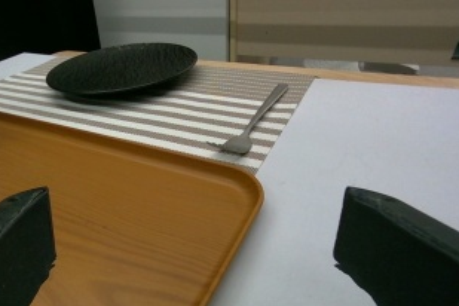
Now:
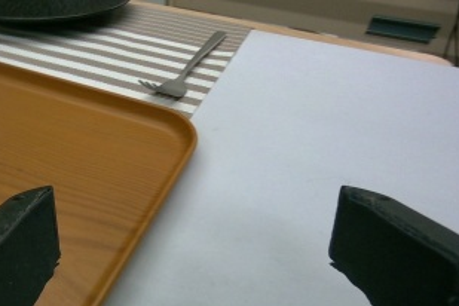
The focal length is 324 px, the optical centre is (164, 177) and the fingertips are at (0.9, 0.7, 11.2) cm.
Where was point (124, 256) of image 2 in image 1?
out of view
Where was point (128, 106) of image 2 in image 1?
[196, 164]
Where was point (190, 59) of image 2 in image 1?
[254, 114]
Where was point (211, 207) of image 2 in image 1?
[282, 262]
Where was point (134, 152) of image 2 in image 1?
[203, 208]
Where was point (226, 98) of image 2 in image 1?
[292, 151]
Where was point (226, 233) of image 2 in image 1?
[298, 290]
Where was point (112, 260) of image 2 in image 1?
out of view
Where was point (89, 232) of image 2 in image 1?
[166, 286]
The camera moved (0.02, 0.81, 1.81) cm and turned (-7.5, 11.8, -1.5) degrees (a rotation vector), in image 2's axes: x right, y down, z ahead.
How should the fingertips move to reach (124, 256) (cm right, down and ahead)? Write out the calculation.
Match in image 1: out of view, so can't triangulate
Depth by eye ≈ 13.5 cm
Right of the camera = (x − centre x) × depth / focal length = (124 − 164) × 13.5 / 324 = -1.7 cm
Down from the camera = (y − centre y) × depth / focal length = (256 − 177) × 13.5 / 324 = 3.3 cm
Offset = (right, down, depth) − fingertips = (-1.7, 3.3, 13.5) − (0.9, 0.7, 11.2) = (-2.6, 2.6, 2.3) cm
Between the fingers? no
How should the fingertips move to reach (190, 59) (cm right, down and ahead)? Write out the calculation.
Match in image 1: (254, 114)
Lens distortion: small
Without the rotation = (254, 114) rotated by (7.5, -11.8, 1.5) degrees = (189, 73)
Disparity in y = 73 − 59 = 14 px
Pixels from centre = 73 − 177 = -104 px
Depth = (focal length × move down − pixels from centre × move ahead) / disparity = (324 × 0.81 − (-104) × 1.81) / 14 = (262.44 − (-188.24)) / 14 = 450.68 / 14 = 32.2 cm
Right of the camera = (x − centre x) × depth / focal length = (190 − 164) × 32.2 / 324 = 2.6 cm
Down from the camera = (y − centre y) × depth / focal length = (59 − 177) × 32.2 / 324 = -11.7 cm
Offset = (right, down, depth) − fingertips = (2.6, -11.7, 32.2) − (0.9, 0.7, 11.2) = (1.7, -12.4, 21.0) cm
Between the fingers? no
